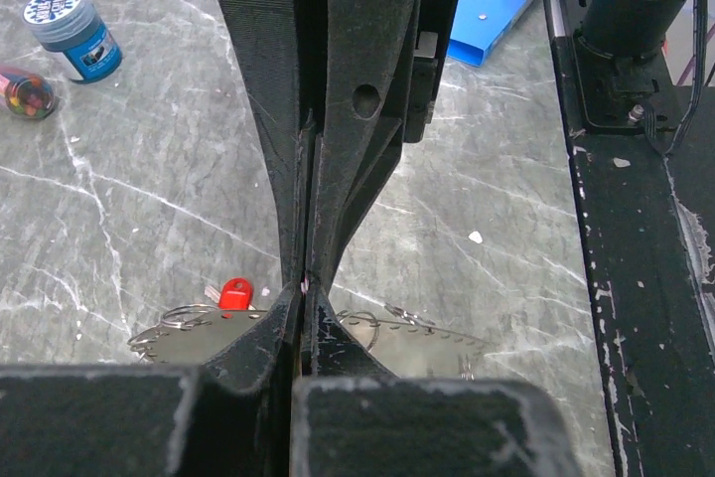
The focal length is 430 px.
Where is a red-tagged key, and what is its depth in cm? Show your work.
Position in the image: (236, 293)
Opposite edges: (220, 293), (252, 293)
Apparent size = 252 − 220 = 32 px
Actual size ≈ 2.4 cm
Distance from the camera = focal length × actual size / apparent size = 430 × 2.4 / 32 = 32.2 cm
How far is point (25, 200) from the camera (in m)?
0.39
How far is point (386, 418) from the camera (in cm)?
3.2
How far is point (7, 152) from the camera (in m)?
0.42
